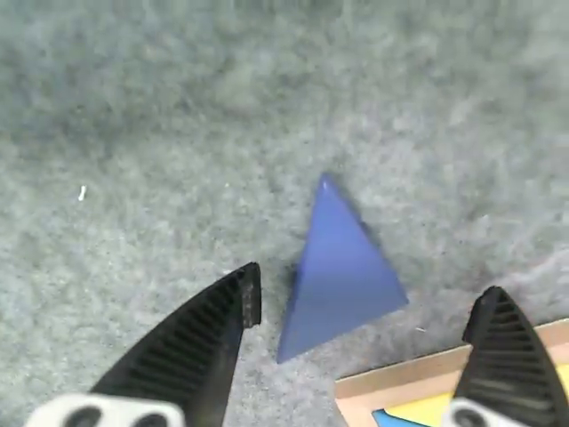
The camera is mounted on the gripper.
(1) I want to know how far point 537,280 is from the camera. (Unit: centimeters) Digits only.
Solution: 12.9
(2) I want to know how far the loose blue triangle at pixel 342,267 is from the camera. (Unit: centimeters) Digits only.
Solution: 11.7
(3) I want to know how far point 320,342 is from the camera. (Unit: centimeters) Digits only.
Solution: 12.9
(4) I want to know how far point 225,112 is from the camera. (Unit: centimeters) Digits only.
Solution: 10.5
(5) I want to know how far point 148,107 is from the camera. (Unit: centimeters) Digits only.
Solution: 10.5
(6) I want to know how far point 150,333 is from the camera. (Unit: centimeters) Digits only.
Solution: 9.2
